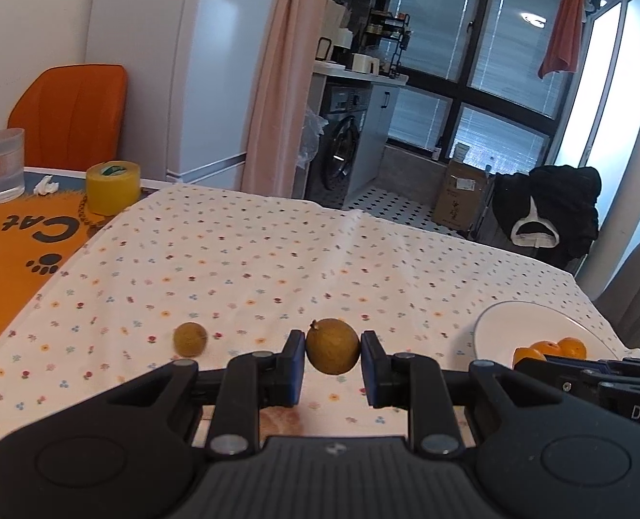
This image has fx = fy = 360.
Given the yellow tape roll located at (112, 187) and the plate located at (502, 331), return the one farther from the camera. yellow tape roll
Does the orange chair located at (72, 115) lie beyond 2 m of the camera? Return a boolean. False
